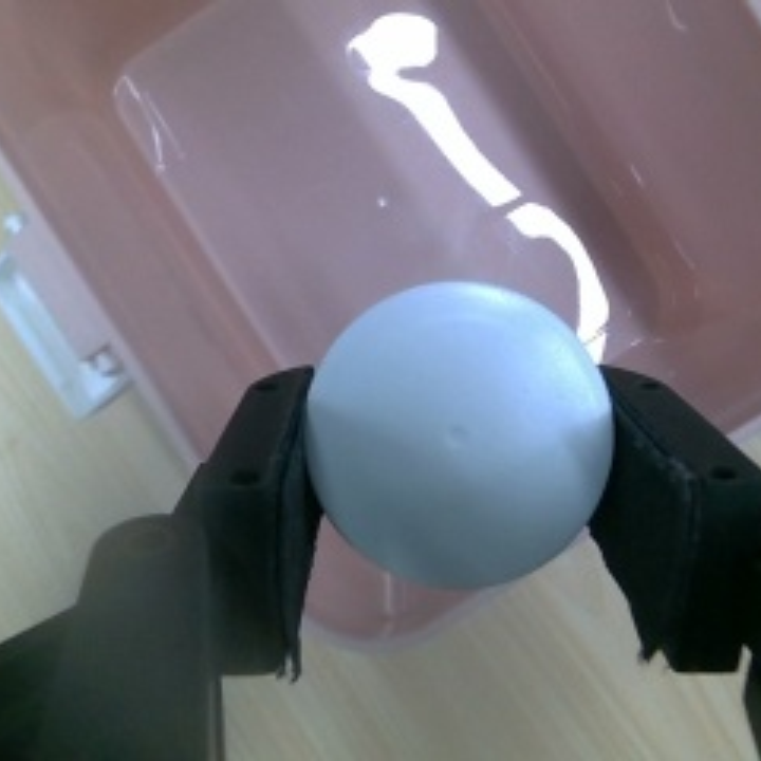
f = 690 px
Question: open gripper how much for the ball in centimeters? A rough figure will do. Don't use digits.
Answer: Four centimetres

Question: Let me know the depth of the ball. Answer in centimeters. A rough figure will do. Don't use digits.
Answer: Eight centimetres

